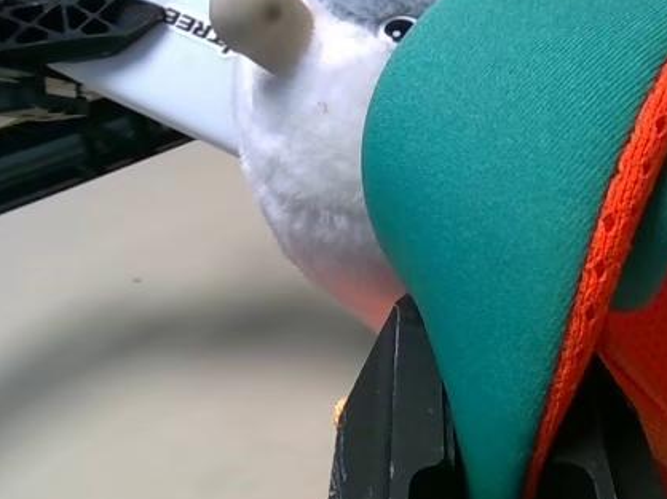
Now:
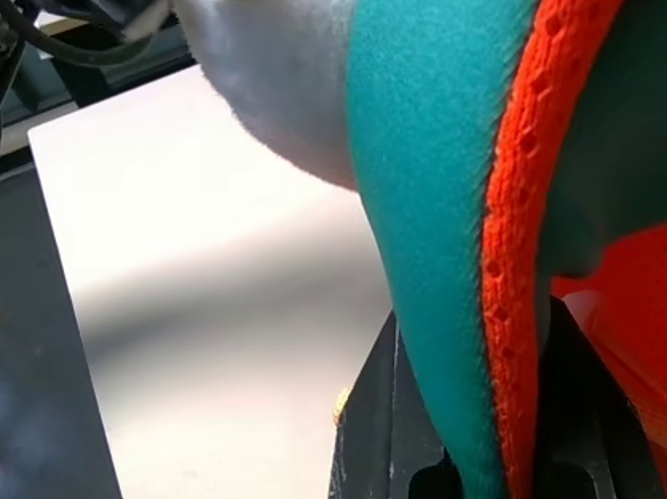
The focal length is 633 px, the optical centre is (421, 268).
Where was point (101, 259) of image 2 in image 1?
out of view
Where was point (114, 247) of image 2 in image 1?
out of view
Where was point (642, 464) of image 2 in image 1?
on the gripper
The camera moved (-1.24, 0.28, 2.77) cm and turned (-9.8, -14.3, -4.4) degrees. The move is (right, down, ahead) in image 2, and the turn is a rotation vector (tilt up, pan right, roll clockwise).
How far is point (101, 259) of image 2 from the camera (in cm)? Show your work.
Same point in image 1: out of view, so can't triangulate
Estimated depth ≈ 44.0 cm
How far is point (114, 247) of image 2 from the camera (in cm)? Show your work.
Same point in image 1: out of view, so can't triangulate
Estimated depth ≈ 44.8 cm
